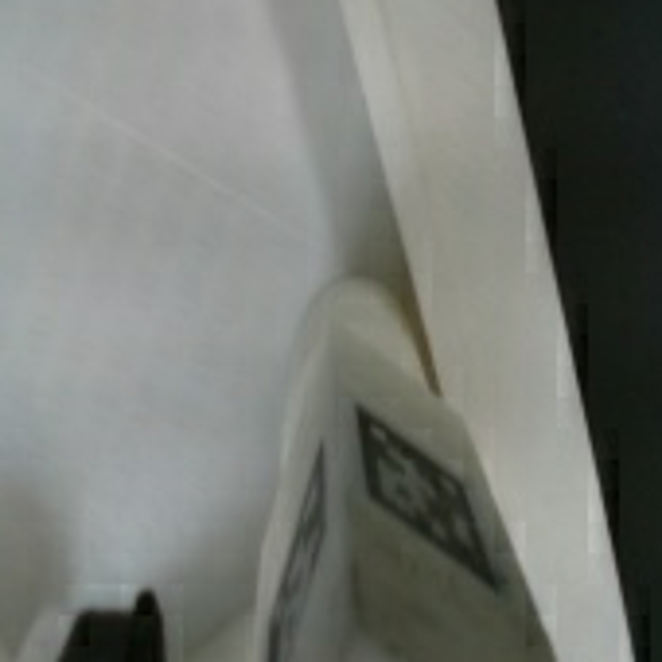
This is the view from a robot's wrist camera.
estimated depth of point 220,367 - 0.153 meters
point 75,297 camera distance - 0.151 meters
d_depth(point 95,578, point 430,173) - 0.041 meters
point 95,578–point 122,286 distance - 0.044 meters
point 274,95 depth - 0.142 meters
point 122,286 camera distance - 0.150 meters
estimated 3D distance, point 29,434 to point 274,95 - 0.076 meters
depth reading for point 29,434 - 0.156 meters
